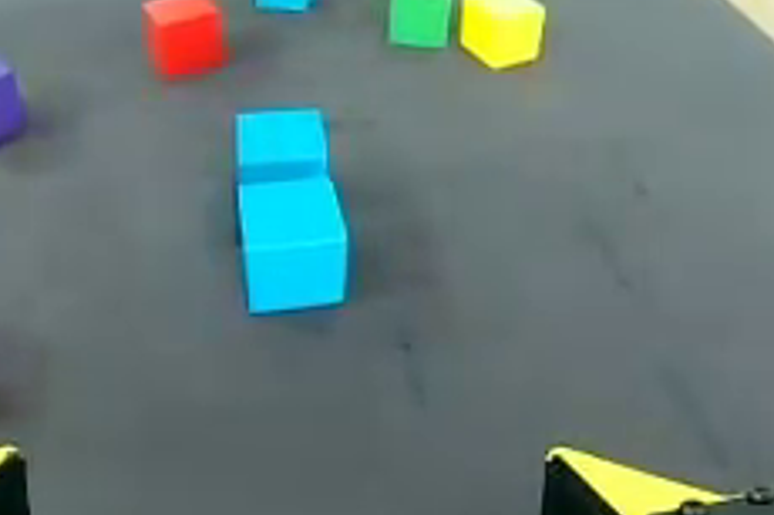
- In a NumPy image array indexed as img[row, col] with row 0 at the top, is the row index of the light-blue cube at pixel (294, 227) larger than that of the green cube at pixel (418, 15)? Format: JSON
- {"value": "yes"}
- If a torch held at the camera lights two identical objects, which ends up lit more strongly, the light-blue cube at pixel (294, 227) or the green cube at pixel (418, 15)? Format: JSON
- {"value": "the light-blue cube"}
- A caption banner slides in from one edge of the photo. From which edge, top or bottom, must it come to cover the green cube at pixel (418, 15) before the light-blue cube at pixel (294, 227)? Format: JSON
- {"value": "top"}
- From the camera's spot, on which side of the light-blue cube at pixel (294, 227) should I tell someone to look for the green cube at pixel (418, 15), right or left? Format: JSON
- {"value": "right"}
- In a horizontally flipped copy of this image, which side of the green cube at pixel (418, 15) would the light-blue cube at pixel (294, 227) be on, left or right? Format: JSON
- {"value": "right"}
